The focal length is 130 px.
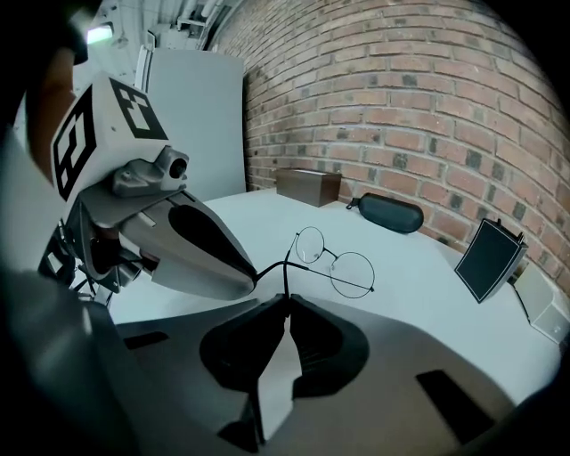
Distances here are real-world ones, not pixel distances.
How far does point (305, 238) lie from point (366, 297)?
15.0cm

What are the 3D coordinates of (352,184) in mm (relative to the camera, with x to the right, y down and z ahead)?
(215, -147, 410)

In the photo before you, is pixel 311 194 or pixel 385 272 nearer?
pixel 385 272

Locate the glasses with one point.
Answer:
(334,263)

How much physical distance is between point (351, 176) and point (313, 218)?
0.218 meters

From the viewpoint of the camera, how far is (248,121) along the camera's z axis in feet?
2.268

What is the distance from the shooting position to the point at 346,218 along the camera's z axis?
33.9cm

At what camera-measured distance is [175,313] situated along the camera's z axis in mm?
125

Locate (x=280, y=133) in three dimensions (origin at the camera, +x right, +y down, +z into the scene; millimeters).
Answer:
(-35, -450, 553)

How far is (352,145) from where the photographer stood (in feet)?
1.188

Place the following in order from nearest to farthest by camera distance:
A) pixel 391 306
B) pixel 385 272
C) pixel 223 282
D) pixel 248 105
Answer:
pixel 223 282 < pixel 391 306 < pixel 385 272 < pixel 248 105

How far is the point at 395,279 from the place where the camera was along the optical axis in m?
0.165

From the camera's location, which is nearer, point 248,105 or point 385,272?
point 385,272

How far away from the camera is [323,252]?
22.4 cm

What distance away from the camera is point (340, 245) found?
241 mm

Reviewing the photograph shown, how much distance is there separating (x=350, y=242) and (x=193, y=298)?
276 millimetres

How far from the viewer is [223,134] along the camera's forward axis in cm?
58.9

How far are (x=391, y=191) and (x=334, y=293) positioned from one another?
0.352 metres
